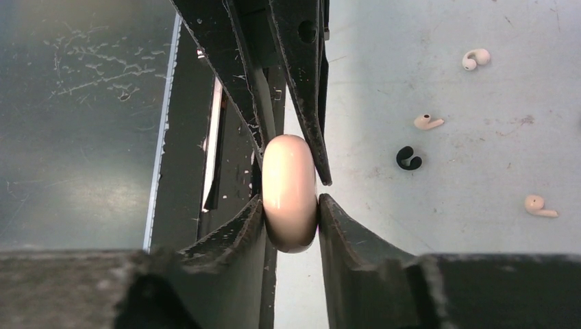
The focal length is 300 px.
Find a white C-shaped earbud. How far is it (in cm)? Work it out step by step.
Position in the image: (477, 57)
Endpoints: (462, 64), (488, 52)
Size in the image = √((488 − 462)² + (64 − 52)²) = 29 px
Real size ≈ 3.0 cm
Depth = focal length × real size ÷ size in the image = 300 × 3.0 ÷ 29 = 31.0 cm
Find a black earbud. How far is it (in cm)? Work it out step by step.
Position in the image: (406, 152)
Endpoints: (399, 150), (415, 169)
Size in the image = √((415 − 399)² + (169 − 150)²) = 25 px
Real size ≈ 2.6 cm
Depth = focal length × real size ÷ size in the image = 300 × 2.6 ÷ 25 = 31.2 cm
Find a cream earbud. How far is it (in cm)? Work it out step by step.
Position in the image: (422, 123)
Endpoints: (414, 122), (443, 122)
Size in the image = 443 − 414 = 29 px
Real size ≈ 3.3 cm
Depth = focal length × real size ÷ size in the image = 300 × 3.3 ÷ 29 = 34.1 cm
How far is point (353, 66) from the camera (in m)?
0.36
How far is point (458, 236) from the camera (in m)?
0.30
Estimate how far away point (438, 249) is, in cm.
30.0
